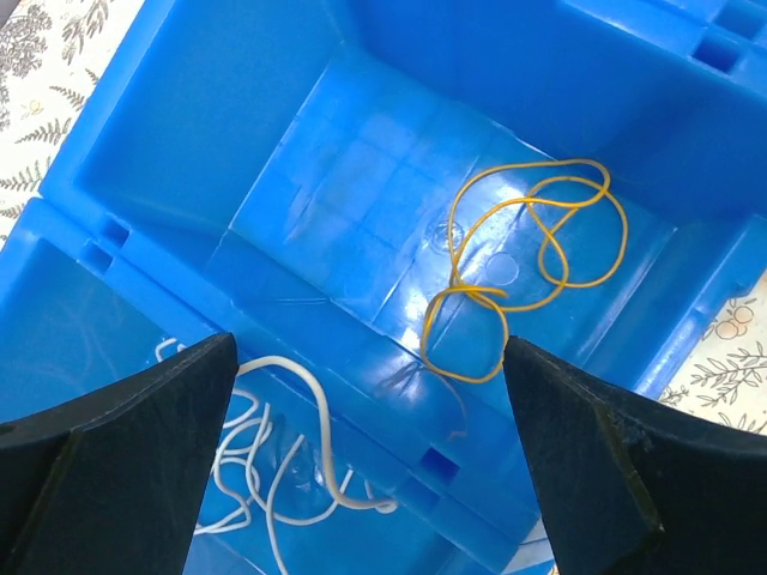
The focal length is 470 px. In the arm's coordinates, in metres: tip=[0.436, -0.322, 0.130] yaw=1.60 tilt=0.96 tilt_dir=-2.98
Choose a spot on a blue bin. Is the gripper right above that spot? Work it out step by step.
Blue bin: pixel (267, 156)
Where the gripper would land: (406, 339)
Gap right in the picture: about -0.077 m
Gap up in the picture: about 0.102 m
Picture right, in the arm's axes = (cos(yaw), sin(yaw)) = (cos(1.60), sin(1.60)) = (-0.029, 1.000)
Picture up, in the arm's axes = (-sin(yaw), cos(yaw)) = (-1.000, -0.029)
Move = gap right * picture right + gap up * picture up = -0.077 * (-0.029, 1.000) + 0.102 * (-1.000, -0.029) = (-0.100, -0.080) m
Target = tip + move = (0.436, -0.322) + (-0.100, -0.080) = (0.336, -0.402) m
Distance to move = sqrt((-0.100)^2 + (-0.080)^2) = 0.128 m
Lined up (within 0.02 m)? 0.128 >= 0.02, so no
